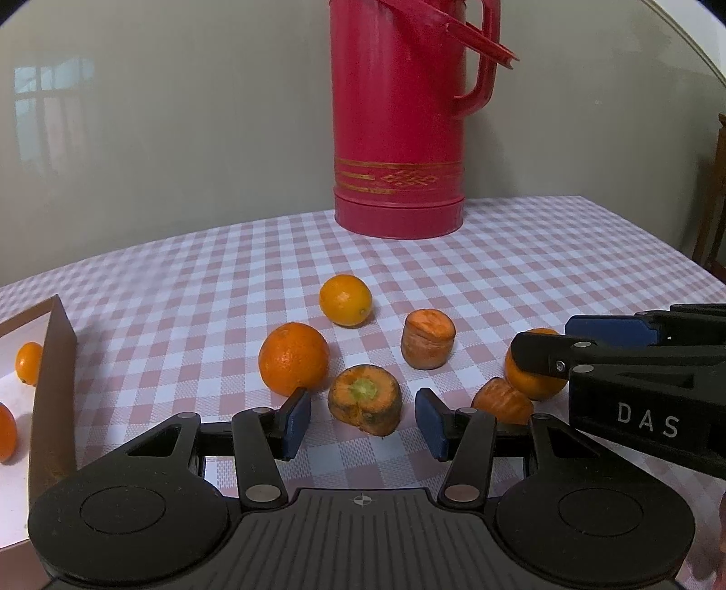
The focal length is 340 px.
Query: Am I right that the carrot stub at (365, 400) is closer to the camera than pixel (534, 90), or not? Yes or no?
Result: yes
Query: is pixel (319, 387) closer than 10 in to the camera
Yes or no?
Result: yes
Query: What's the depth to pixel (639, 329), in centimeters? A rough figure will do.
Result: 12 cm.
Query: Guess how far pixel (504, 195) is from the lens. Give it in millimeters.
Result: Its depth is about 510 mm.
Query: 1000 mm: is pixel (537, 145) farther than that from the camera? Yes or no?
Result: no
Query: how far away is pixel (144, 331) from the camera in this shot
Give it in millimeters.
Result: It's roughly 226 mm from the lens.
